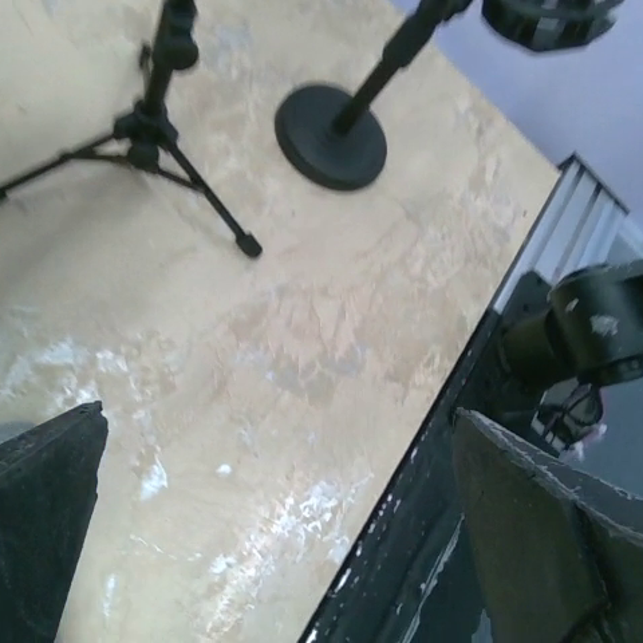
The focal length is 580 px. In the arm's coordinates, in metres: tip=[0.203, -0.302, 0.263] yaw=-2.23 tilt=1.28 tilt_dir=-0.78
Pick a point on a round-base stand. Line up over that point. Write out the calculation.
Round-base stand: at (331, 134)
Going straight down, the gripper lands at: (135, 514)
Gap right in the image ≈ 0.127 m
Gap up in the image ≈ 0.329 m
Image right, in the arm's axes = (cos(yaw), sin(yaw)) = (cos(-2.23), sin(-2.23)) = (-0.612, -0.790)
Image up, in the arm's axes = (-sin(yaw), cos(yaw)) = (0.790, -0.612)
Move = gap right × image right + gap up × image up = 0.127 × (-0.612, -0.790) + 0.329 × (0.790, -0.612) = (0.182, -0.302) m
Goal = tip + move = (0.203, -0.302) + (0.182, -0.302) = (0.385, -0.604) m
Distance to move = √(0.182² + (-0.302)²) = 0.353 m
Lined up to begin with (within 0.02 m)? 0.353 ≥ 0.02, so no
